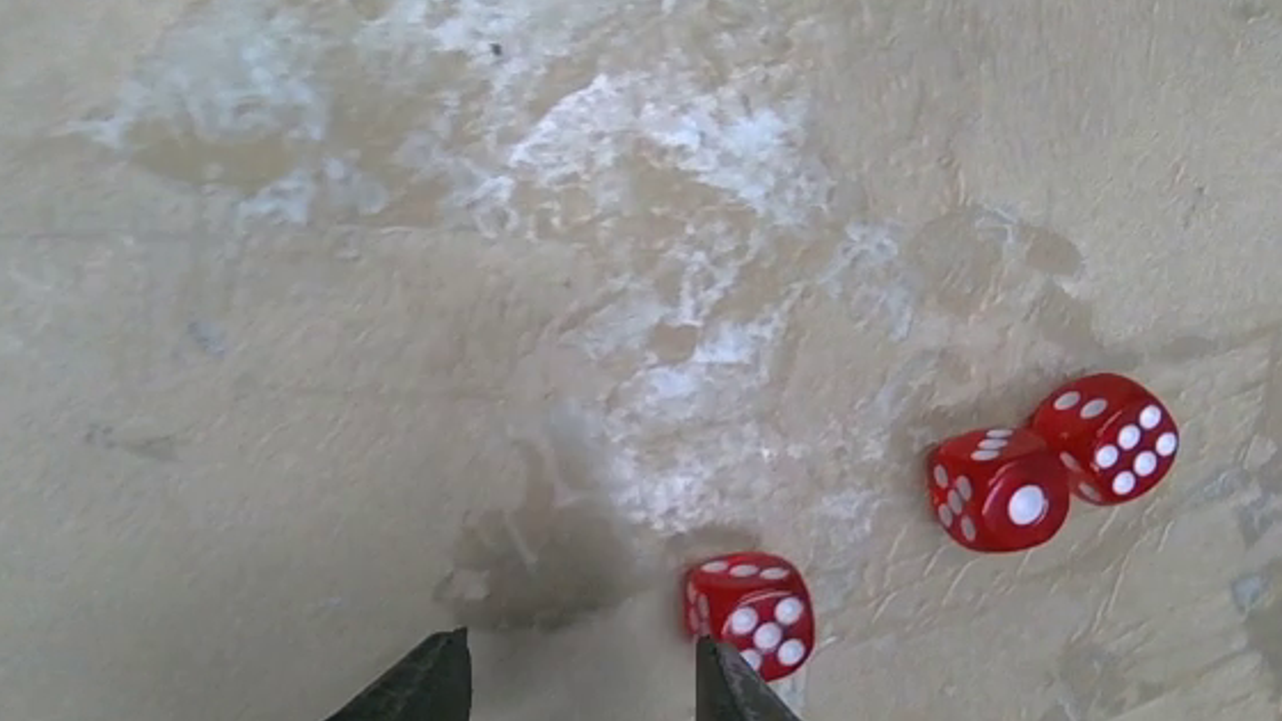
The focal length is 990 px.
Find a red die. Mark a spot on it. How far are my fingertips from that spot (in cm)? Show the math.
Where the fingertips would meet: pixel (580, 658), depth ~ 14.8 cm
Red die: pixel (1106, 424), depth ~ 16.7 cm
Forward = object depth - fingertip depth = 16.7 - 14.8 = 1.9 cm
Right of the fingertips ~ 8.9 cm
Down from the fingertips ~ -3.6 cm
Straight-line distance = sqrt(forward**2 + right**2 + down**2) = sqrt(1.9**2 + 8.9**2 + (-3.6)**2) = 9.8 cm
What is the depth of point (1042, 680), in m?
0.20
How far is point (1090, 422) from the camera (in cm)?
16.8
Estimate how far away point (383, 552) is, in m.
0.16
